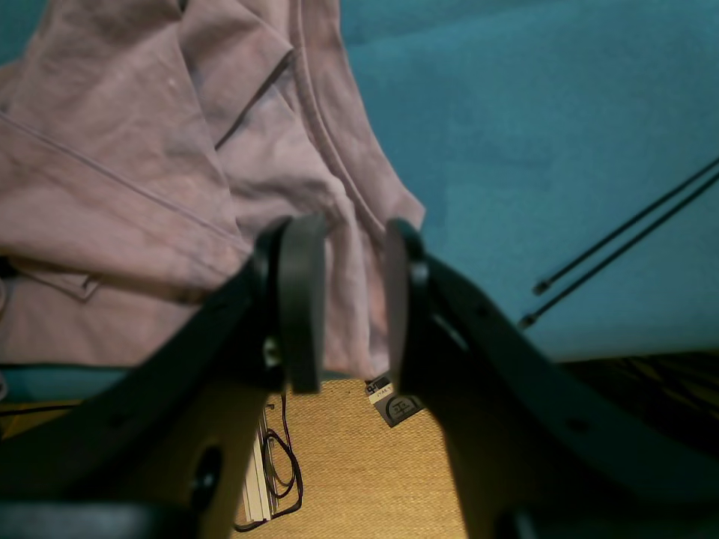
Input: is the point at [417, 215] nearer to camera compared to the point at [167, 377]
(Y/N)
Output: N
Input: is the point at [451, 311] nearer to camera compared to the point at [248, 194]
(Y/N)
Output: Y
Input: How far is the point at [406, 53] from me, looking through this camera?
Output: 0.205 m
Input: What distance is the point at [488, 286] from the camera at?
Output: 0.201 m
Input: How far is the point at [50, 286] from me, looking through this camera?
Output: 0.223 m
